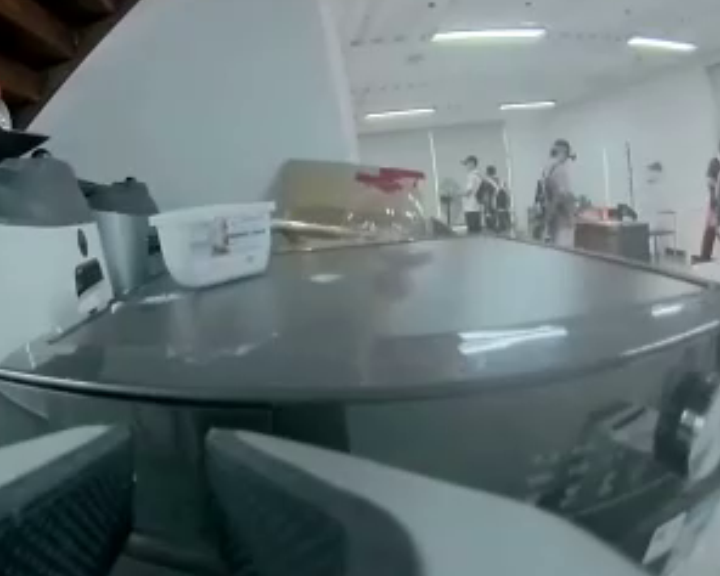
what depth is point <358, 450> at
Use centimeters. 18 cm
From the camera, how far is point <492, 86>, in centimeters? 454 cm
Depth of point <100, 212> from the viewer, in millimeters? 817 mm
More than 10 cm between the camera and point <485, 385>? Yes
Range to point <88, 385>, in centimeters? 17 cm
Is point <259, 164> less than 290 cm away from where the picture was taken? Yes
